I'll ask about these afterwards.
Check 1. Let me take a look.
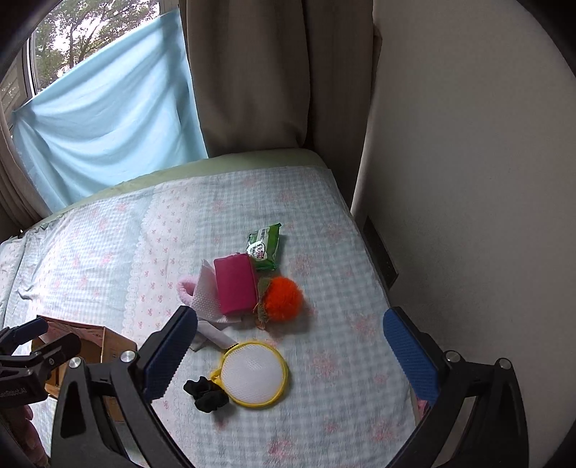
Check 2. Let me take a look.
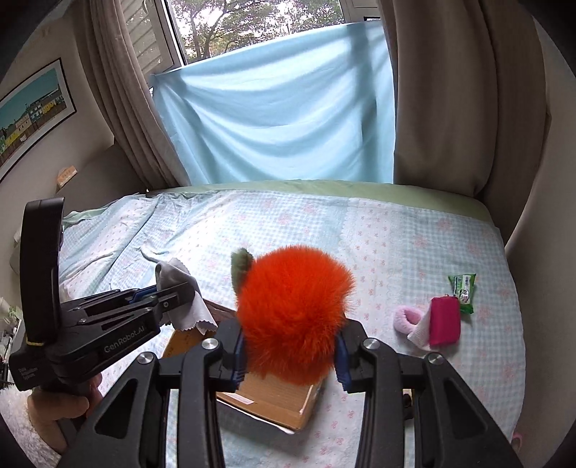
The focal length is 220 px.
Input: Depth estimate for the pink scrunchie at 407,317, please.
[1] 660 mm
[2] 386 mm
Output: [2] 386 mm
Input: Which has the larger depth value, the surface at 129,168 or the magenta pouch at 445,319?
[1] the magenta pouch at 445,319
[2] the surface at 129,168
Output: [2] the surface at 129,168
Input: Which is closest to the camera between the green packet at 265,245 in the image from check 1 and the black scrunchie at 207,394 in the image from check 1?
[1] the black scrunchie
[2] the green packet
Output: [1] the black scrunchie
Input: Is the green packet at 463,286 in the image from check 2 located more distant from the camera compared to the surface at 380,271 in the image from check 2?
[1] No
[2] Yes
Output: [1] No
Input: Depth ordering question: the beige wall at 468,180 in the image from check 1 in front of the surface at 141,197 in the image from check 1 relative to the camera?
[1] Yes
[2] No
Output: [1] Yes
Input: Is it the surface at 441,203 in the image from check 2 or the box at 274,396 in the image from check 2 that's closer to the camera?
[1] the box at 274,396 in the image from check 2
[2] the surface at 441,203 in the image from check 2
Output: [1] the box at 274,396 in the image from check 2
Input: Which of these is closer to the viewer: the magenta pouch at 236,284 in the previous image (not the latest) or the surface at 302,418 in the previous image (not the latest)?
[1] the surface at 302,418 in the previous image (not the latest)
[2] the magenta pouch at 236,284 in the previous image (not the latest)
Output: [1] the surface at 302,418 in the previous image (not the latest)
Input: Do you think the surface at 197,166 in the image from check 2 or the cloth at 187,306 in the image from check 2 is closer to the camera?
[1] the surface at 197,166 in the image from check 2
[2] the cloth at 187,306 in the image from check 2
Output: [2] the cloth at 187,306 in the image from check 2
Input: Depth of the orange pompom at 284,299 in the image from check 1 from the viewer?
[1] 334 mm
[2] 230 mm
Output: [1] 334 mm
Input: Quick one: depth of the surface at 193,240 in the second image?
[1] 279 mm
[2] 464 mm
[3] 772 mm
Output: [3] 772 mm
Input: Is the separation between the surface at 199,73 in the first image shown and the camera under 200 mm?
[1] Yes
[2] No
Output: [2] No
